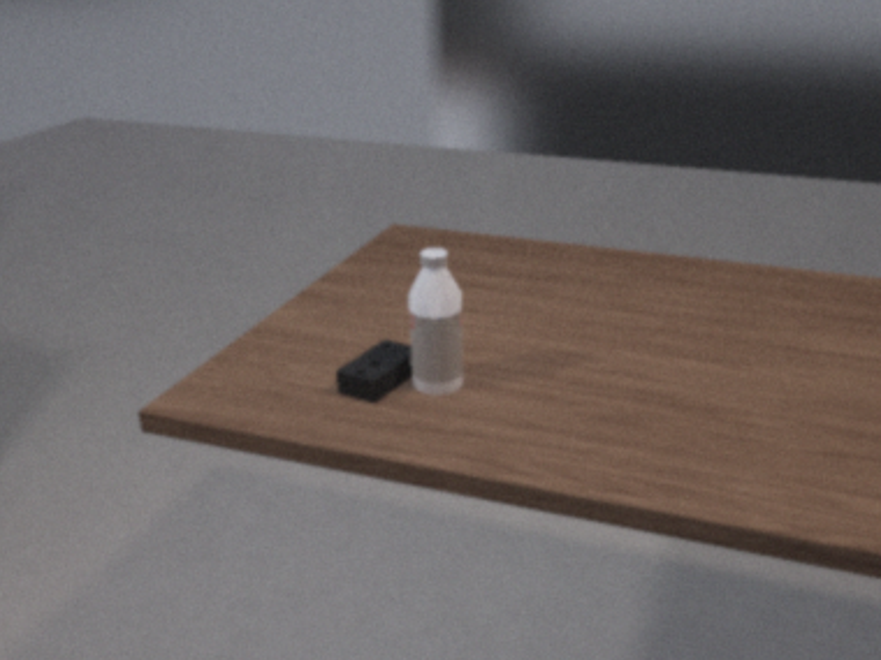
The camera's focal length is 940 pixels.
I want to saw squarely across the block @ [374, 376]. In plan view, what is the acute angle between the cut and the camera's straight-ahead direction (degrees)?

approximately 58°

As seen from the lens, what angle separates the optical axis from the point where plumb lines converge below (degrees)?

approximately 65°

